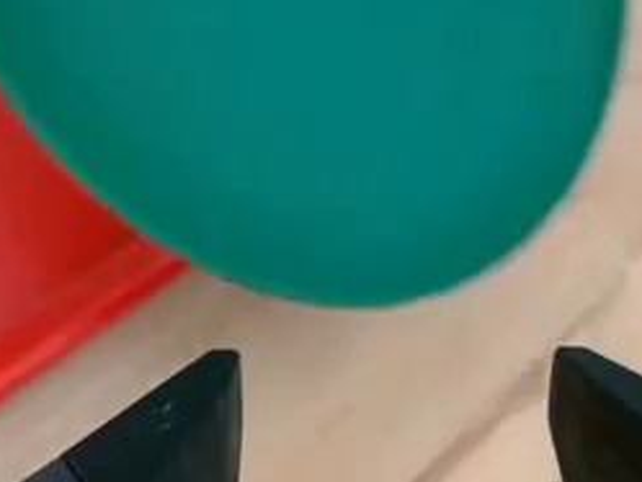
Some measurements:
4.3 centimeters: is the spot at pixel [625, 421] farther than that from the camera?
Yes
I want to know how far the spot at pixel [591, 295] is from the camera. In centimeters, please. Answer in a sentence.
The spot at pixel [591, 295] appears at a camera distance of 41.9 centimeters.
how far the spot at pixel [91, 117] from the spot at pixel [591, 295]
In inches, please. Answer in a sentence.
The segment joining the spot at pixel [91, 117] and the spot at pixel [591, 295] has a length of 11.5 inches.
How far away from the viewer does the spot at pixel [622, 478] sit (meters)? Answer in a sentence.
The estimated depth of the spot at pixel [622, 478] from the camera is 0.086 meters.
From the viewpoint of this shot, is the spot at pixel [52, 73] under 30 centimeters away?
Yes
